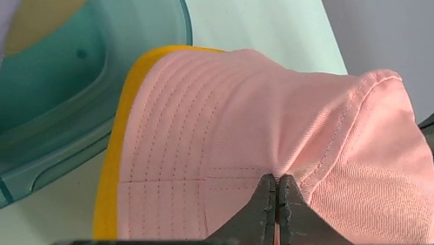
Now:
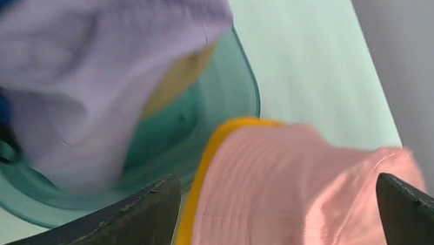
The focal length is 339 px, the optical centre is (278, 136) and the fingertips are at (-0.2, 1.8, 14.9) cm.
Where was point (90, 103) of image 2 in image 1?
out of view
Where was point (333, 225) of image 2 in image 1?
[311, 182]
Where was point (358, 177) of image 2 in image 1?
[343, 115]
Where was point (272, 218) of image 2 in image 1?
[233, 179]
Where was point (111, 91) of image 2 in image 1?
out of view
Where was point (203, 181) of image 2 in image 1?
[124, 132]
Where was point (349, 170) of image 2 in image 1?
[329, 106]
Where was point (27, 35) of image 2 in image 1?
out of view
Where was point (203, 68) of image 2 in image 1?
out of view
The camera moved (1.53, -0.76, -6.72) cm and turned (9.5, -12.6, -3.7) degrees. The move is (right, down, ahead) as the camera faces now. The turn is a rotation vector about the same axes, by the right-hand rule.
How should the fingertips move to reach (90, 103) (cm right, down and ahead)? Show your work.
Match in image 1: out of view, so can't triangulate
Depth ≈ 20.5 cm
Right of the camera = (x - centre x) × depth / focal length = (90 - 278) × 20.5 / 339 = -11.4 cm
Down from the camera = (y - centre y) × depth / focal length = (103 - 136) × 20.5 / 339 = -2.0 cm
From the fingertips = (right, down, depth) - fingertips = (-11.4, -2.0, 20.5) - (-0.2, 1.8, 14.9) = (-11.2, -3.8, 5.6) cm
Between the fingers? no
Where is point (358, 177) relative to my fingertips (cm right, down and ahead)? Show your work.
Match in image 1: (343, 115)
Lens distortion: small
Corrected for the turn = (343, 115) rotated by (-9.5, 12.6, 3.7) degrees = (425, 179)
Parallax in x = 425 - 358 = 67 px
Pixels from centre = 425 - 278 = 147 px
Depth = (focal length × move right - pixels from centre × move ahead) / parallax = (339 × 1.53 - 147 × (-6.72)) / 67 = (518.67 - (-987.84)) / 67 = 1506.51 / 67 = 22.5 cm
Right of the camera = (x - centre x) × depth / focal length = (358 - 278) × 22.5 / 339 = 5.3 cm
Down from the camera = (y - centre y) × depth / focal length = (177 - 136) × 22.5 / 339 = 2.7 cm
From the fingertips = (right, down, depth) - fingertips = (5.3, 2.7, 22.5) - (-0.2, 1.8, 14.9) = (5.5, 0.9, 7.6) cm
Between the fingers? no
